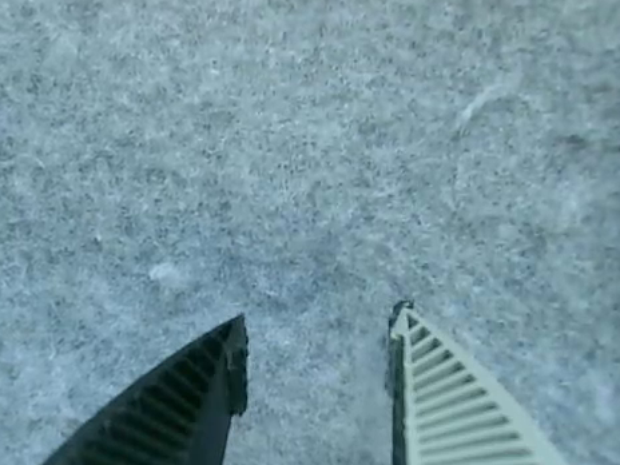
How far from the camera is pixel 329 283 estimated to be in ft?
0.479

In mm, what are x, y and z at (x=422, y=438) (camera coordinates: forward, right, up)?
(89, 17, -30)

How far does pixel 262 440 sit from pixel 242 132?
0.247ft

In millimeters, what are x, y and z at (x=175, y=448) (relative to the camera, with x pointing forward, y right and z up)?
(92, -21, -34)

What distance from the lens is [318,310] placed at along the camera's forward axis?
0.146 m

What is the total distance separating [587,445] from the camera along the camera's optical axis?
14.2 cm

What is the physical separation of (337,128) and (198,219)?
0.133 feet

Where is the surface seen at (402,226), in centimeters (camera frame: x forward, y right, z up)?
(14.6, 2.2, 0.1)

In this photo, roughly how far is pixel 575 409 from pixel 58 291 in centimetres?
12.7

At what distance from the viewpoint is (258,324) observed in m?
0.146

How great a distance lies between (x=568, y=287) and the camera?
143 mm

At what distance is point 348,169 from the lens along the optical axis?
14.7cm

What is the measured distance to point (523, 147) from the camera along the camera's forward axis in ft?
0.476

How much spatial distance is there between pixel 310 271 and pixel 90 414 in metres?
0.065

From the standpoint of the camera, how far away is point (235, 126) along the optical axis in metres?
0.148

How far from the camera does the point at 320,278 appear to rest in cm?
14.6

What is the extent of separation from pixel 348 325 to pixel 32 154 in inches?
3.54
